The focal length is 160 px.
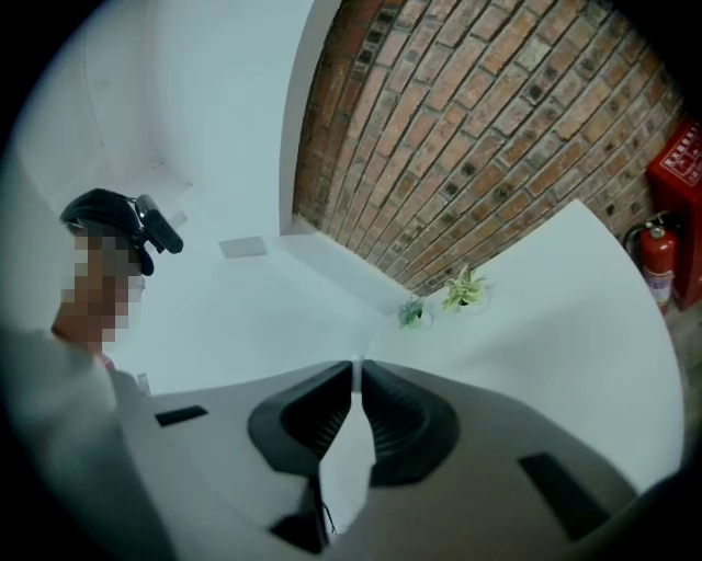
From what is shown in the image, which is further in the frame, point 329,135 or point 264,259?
point 264,259

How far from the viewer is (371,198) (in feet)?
1.903

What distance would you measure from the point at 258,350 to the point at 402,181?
87.6cm

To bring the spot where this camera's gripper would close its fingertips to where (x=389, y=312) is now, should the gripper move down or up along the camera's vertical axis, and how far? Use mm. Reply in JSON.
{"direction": "down", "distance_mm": 104}

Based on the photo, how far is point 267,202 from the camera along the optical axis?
1.999ft

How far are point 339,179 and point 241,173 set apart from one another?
0.418 meters

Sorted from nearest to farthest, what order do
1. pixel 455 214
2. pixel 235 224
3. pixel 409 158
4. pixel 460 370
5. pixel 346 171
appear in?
pixel 460 370 → pixel 409 158 → pixel 455 214 → pixel 346 171 → pixel 235 224

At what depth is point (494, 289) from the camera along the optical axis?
0.279 meters

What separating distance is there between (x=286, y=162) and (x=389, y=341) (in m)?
0.742

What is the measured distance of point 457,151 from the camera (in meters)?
0.341

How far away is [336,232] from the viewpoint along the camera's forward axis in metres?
0.795

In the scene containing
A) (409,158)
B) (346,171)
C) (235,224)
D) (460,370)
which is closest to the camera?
(460,370)

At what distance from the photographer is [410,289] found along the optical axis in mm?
853

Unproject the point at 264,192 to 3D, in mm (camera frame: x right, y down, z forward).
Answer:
(-377, -357, 570)

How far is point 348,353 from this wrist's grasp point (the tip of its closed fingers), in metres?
0.726

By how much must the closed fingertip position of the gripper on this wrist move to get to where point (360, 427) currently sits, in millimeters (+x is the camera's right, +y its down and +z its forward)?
(13, 366, 270)

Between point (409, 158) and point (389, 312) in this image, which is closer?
point (409, 158)

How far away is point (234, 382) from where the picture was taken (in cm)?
53.3

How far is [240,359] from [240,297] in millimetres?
294

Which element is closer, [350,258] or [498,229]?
[498,229]

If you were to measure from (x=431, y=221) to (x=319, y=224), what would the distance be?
531 millimetres

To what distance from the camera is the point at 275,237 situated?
0.758m

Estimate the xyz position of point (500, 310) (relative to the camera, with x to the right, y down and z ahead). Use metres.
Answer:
(0.256, 0.054, 0.240)

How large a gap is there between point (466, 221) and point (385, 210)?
289mm

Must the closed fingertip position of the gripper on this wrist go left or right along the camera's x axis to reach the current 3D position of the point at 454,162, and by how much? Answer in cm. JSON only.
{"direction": "right", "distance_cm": 27.7}

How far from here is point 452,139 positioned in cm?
32.4

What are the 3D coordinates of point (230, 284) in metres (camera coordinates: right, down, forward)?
(-0.641, 0.020, 0.712)
